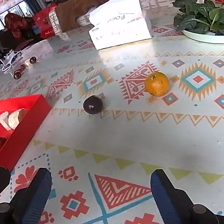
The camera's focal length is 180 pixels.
the dark plum located at x=93, y=104 width: 2.8 cm.
